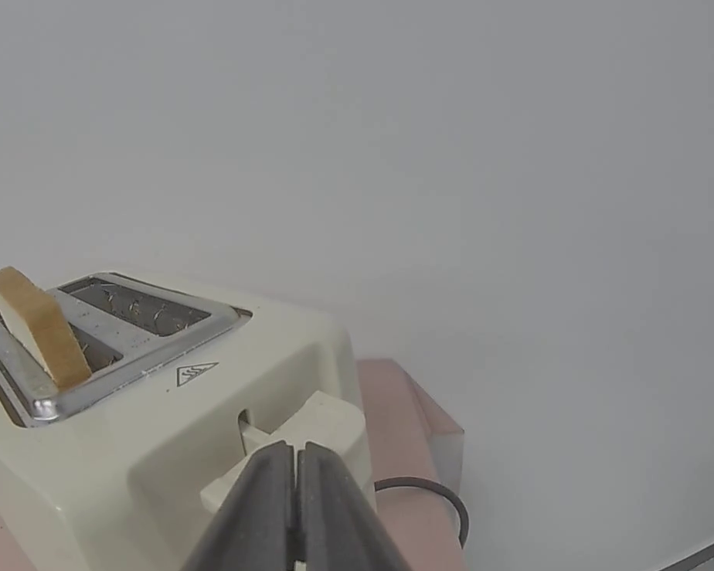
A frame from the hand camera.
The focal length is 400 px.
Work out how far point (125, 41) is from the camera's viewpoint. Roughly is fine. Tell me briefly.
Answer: Somewhere near 11 inches.
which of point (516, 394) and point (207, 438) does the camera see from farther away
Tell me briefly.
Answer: Farther: point (516, 394)
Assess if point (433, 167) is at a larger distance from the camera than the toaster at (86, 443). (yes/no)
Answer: yes
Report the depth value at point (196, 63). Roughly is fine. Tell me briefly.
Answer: Looks like 11 inches.
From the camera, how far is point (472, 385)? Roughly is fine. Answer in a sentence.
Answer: It's about 16 inches away.
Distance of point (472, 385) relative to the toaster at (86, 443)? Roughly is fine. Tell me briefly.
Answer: About 15 inches apart.
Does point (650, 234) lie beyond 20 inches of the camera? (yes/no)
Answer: no
